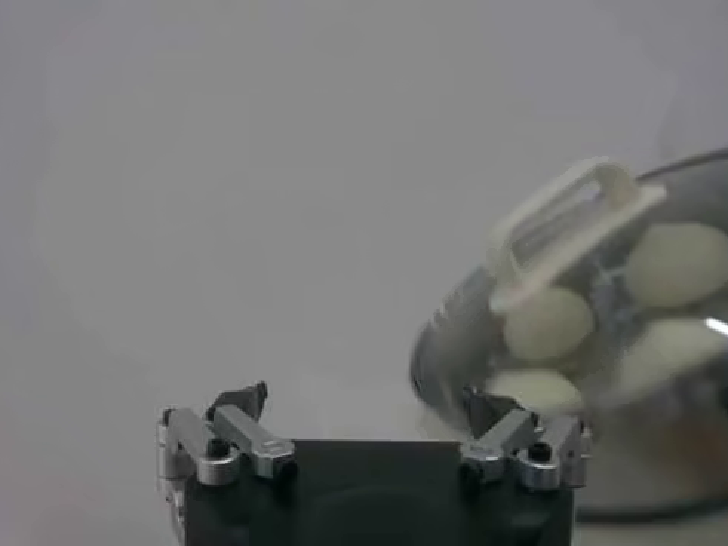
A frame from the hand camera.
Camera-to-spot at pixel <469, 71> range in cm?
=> Looks like 61.6 cm.
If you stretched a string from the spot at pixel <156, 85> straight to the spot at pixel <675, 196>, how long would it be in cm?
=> roughly 57.2 cm
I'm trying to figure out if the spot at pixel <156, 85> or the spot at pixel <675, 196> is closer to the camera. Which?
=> The spot at pixel <675, 196> is closest.
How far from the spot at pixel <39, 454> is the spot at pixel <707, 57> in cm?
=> Roughly 103.4 cm.
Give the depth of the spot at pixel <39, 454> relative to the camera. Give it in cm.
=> Approximately 63.1 cm.
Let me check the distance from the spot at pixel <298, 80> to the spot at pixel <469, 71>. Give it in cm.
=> Roughly 21.5 cm in a straight line.
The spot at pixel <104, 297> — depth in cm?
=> Maybe 62.2 cm.
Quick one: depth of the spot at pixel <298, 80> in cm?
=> Depth: 61.6 cm.
